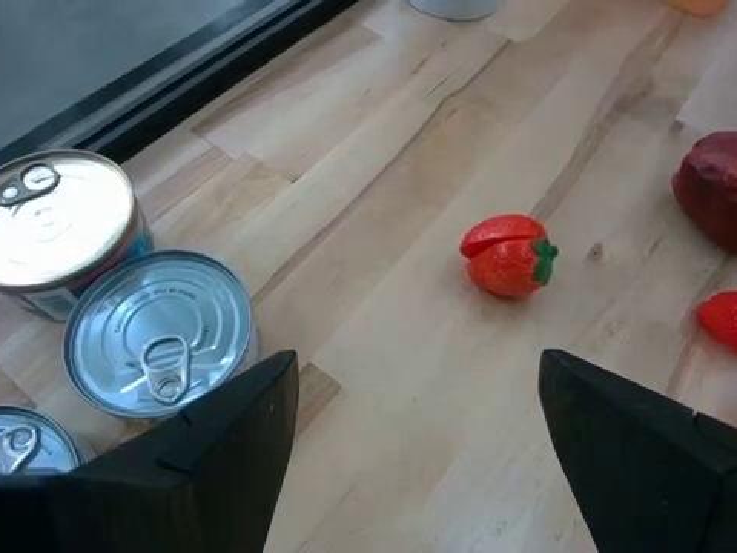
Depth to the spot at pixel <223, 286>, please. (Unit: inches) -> Roughly 9.6 inches
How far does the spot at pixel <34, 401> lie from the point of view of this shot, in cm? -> Roughly 24.5 centimeters
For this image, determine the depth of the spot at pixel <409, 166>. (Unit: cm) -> Roughly 33.5 centimeters
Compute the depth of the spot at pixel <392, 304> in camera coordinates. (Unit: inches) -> Roughly 11.0 inches
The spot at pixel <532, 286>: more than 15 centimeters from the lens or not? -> Yes
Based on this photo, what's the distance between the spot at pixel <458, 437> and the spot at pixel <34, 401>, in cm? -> Roughly 21.0 centimeters
